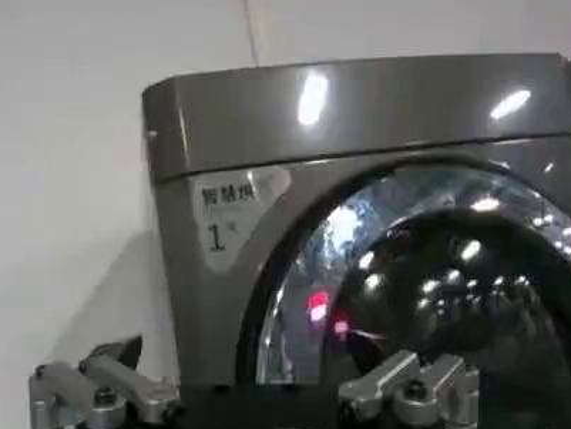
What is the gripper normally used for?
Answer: It is used for grasping and holding objects.
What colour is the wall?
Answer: Off-white
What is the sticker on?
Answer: The sticker is on the front of the laundry machine, to the left of its round door.
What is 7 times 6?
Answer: 42
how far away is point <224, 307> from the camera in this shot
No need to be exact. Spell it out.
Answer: Fifty-five centimetres.
